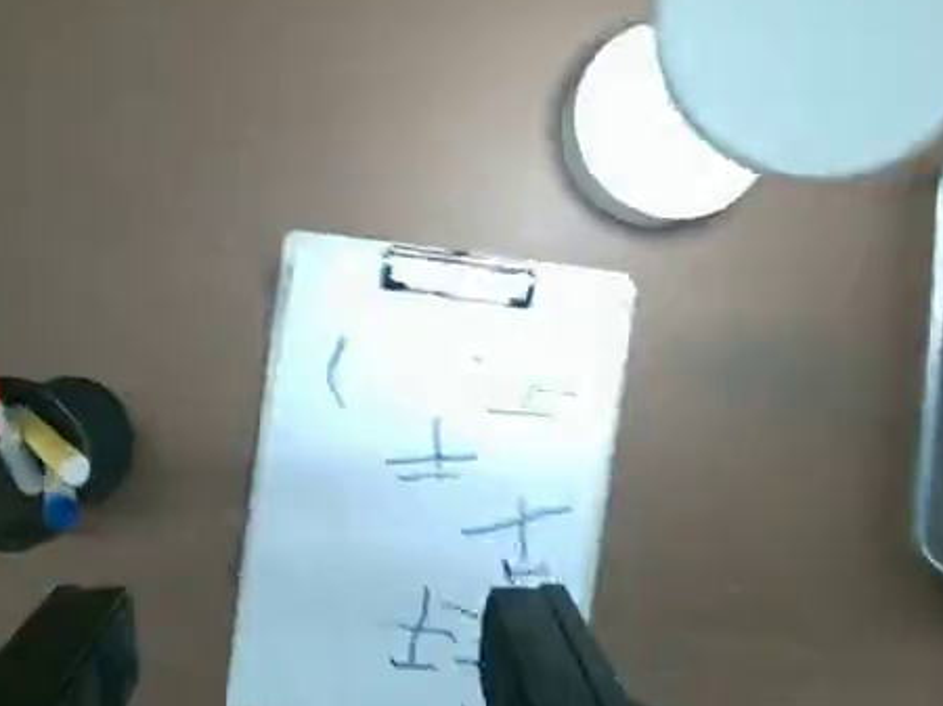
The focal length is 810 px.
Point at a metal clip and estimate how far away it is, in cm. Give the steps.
Pixel: (462, 275)
Edge pixels: (380, 264), (535, 288)
Apparent size = √((535 - 380)² + (288 - 264)²) = 157 px
Actual size ≈ 9.8 cm
Depth = focal length × actual size / apparent size = 810 × 9.8 / 157 = 50.6 cm
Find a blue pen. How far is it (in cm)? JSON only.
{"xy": [57, 512], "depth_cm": 38.3}
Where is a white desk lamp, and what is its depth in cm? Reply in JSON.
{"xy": [822, 30], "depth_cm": 28.5}
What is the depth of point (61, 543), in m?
0.51
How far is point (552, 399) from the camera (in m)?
0.51
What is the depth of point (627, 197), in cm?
47.4
